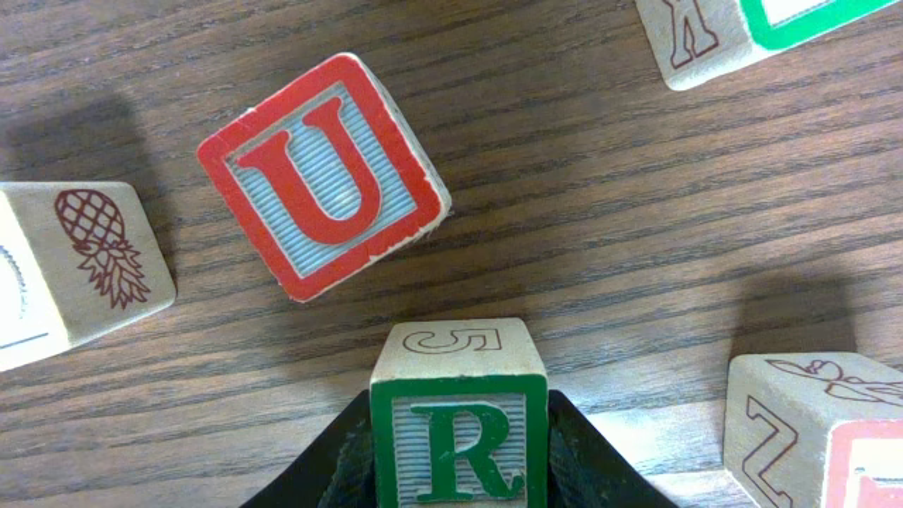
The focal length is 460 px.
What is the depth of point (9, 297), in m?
0.07
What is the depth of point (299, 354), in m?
0.11
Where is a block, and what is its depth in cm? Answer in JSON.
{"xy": [320, 170], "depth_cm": 7.0}
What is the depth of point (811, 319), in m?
0.10
